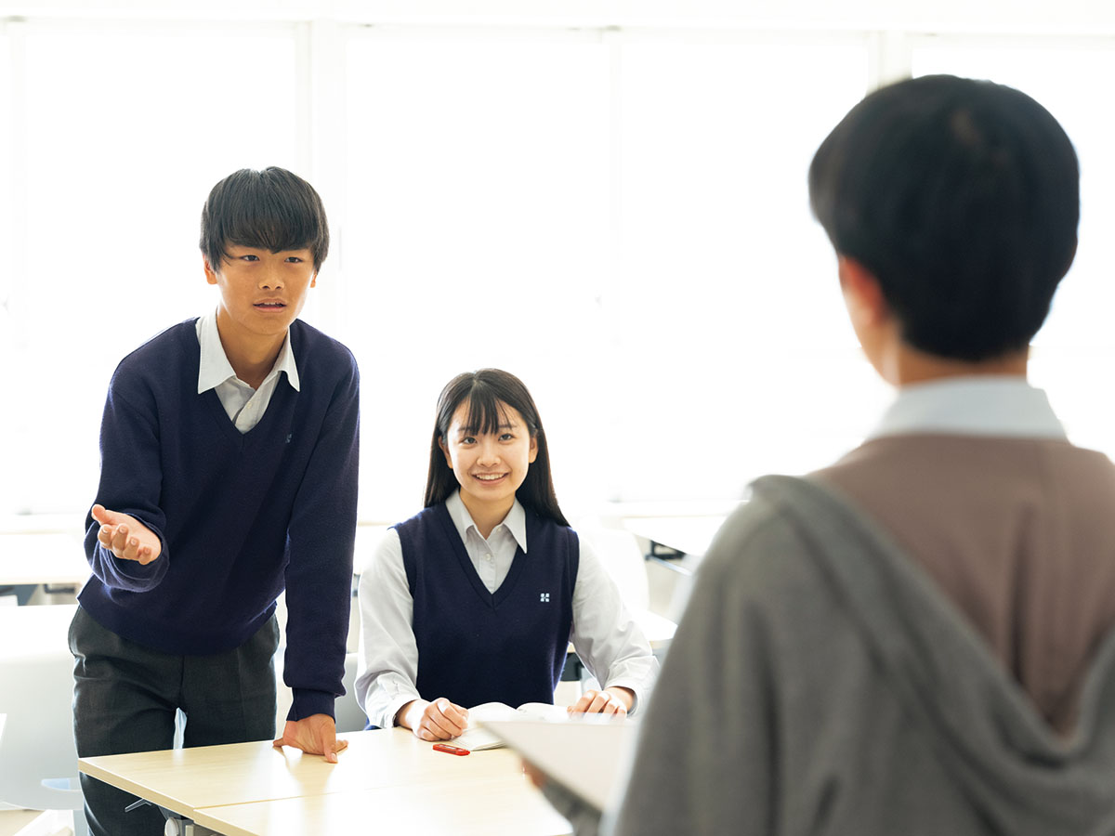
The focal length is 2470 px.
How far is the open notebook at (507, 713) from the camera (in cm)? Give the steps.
Edge pixels: (462, 732), (569, 717)
True size across the line of sight ≈ 15.2 cm
Size in pixels = sqrt((569 - 462)^2 + (732 - 717)^2) = 108 px
Distance = focal length * true size / size in pixels = 2470 * 15.2 / 108 = 347.6 cm
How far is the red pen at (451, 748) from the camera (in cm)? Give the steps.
Edge pixels: (432, 744), (469, 753)
True size across the line of sight ≈ 5.1 cm
Size in pixels = sqrt((469 - 432)^2 + (753 - 744)^2) = 38 px
Distance = focal length * true size / size in pixels = 2470 * 5.1 / 38 = 331.5 cm
